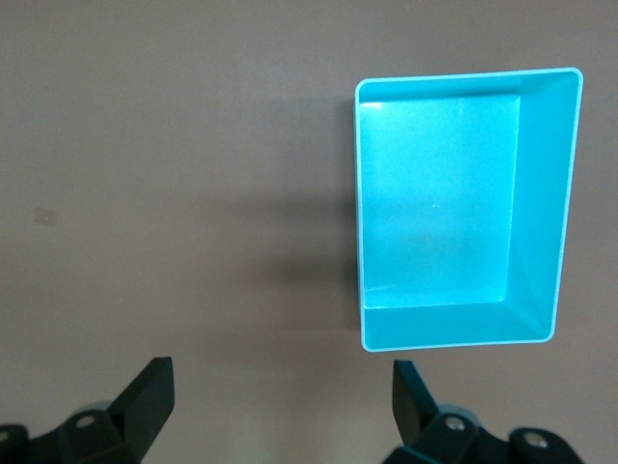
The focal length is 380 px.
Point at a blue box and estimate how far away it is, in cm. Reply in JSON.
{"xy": [464, 155], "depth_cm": 50.8}
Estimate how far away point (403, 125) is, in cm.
49.8
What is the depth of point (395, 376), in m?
0.143
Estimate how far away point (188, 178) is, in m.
0.512
